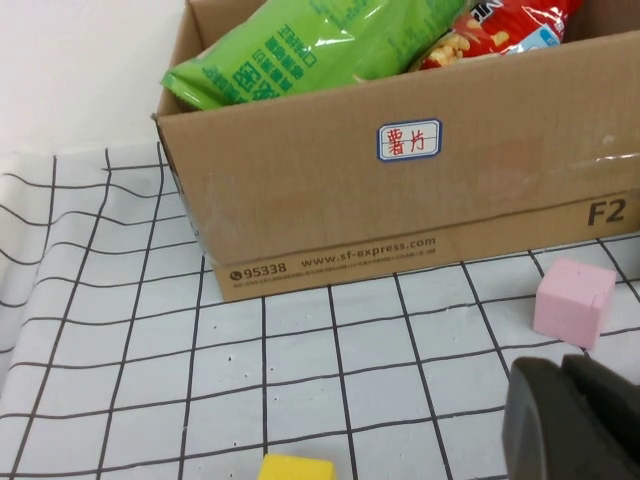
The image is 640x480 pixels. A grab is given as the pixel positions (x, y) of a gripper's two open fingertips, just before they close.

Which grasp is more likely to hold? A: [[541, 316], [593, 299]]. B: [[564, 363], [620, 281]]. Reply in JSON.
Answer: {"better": "B", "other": "too_narrow"}

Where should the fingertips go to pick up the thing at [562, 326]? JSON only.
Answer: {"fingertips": [[530, 300], [615, 325]]}

